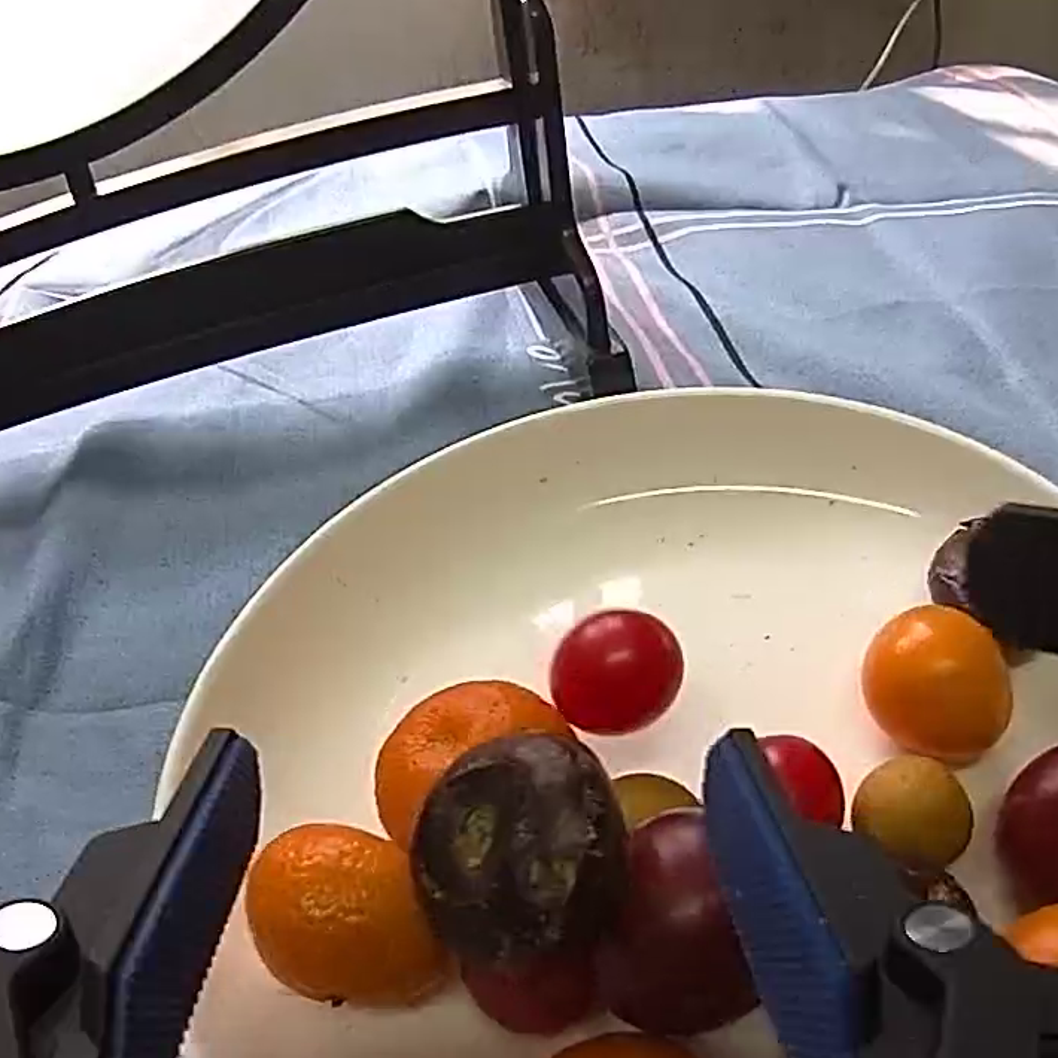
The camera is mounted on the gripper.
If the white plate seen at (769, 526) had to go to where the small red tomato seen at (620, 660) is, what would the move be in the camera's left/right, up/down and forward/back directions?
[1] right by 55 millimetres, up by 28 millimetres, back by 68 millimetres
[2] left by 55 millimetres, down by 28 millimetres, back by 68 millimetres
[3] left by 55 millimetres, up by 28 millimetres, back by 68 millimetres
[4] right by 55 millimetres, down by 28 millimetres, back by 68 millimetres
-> 2
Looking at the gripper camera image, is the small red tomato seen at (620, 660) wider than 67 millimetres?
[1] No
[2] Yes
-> 1
